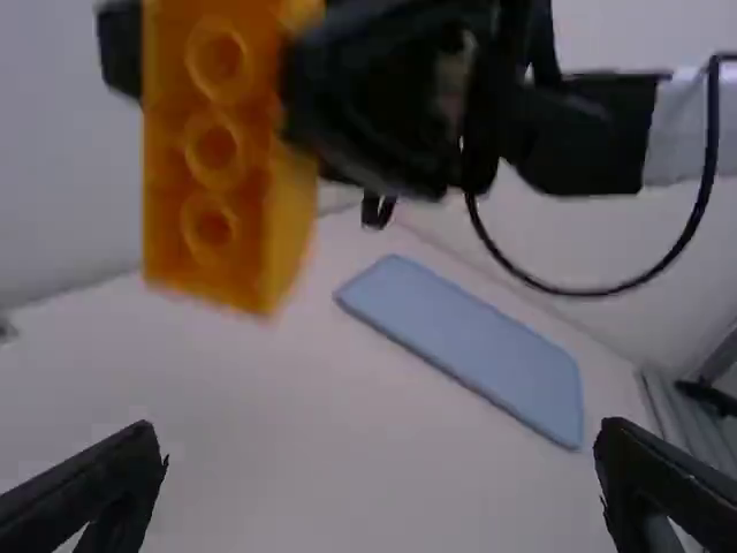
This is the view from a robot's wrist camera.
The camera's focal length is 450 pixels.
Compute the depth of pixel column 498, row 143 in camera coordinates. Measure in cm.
15 centimetres
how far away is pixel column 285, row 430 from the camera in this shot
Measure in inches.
16 inches
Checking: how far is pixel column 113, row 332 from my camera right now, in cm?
41 centimetres
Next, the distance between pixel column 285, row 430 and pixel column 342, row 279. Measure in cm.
33 centimetres
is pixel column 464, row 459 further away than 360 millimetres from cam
yep
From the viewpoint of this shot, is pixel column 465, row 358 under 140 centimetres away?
yep
